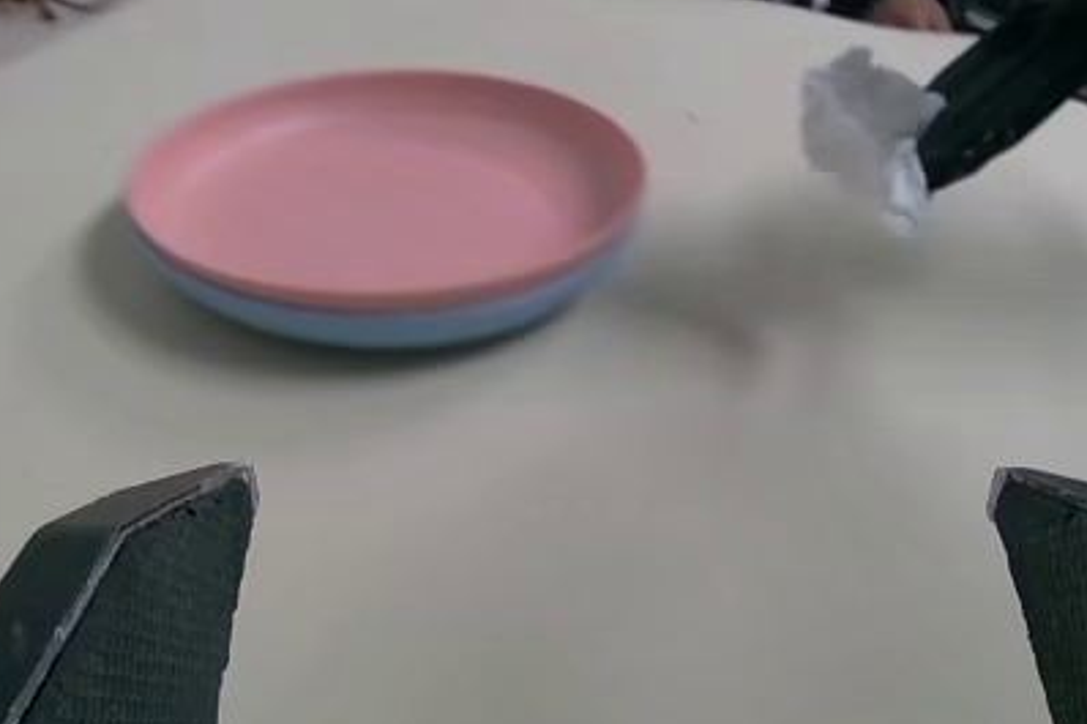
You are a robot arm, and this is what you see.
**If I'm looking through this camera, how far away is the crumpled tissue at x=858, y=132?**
about 33.5 centimeters

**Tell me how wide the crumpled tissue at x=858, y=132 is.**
about 4.6 centimeters

